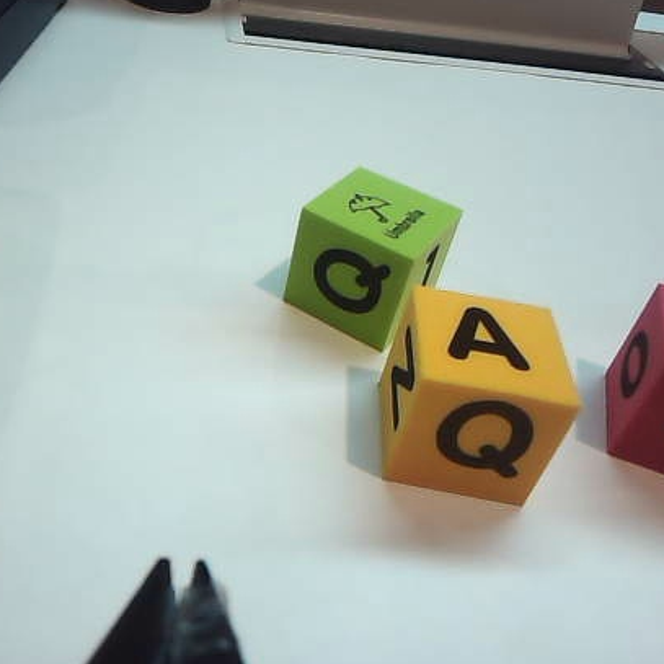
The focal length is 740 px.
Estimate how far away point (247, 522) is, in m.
0.240
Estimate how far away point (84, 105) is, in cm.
46.1
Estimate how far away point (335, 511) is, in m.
0.249
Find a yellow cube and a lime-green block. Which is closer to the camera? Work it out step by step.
Yellow cube: pixel (478, 397), depth ≈ 23.4 cm
Lime-green block: pixel (374, 237), depth ≈ 29.2 cm
Comparison: 23.4 < 29.2
Closer to the camera: yellow cube
